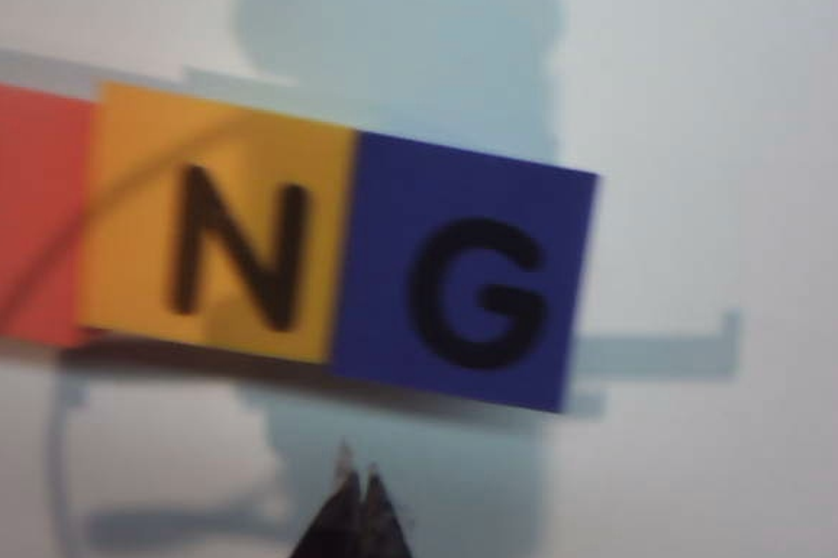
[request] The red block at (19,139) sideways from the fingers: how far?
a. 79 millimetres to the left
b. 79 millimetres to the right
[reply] a
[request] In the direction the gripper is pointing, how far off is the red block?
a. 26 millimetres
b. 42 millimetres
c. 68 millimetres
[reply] c
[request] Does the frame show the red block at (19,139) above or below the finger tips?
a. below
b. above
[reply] b
